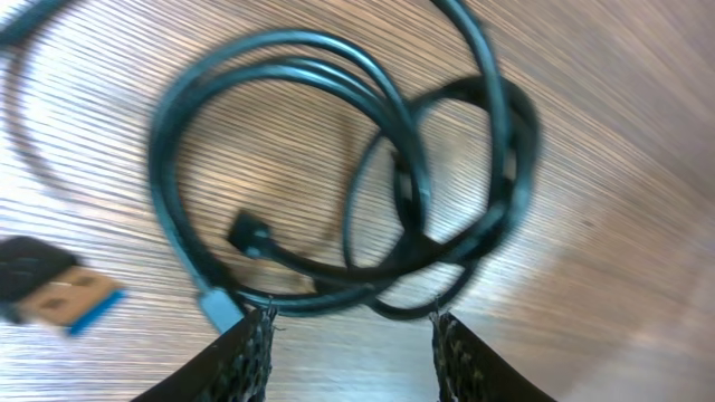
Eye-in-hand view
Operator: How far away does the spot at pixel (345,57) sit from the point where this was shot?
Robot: That's 0.163 metres.
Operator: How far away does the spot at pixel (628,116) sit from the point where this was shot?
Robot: That's 0.266 metres.
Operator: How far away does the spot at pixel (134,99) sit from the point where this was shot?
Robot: That's 0.138 metres.
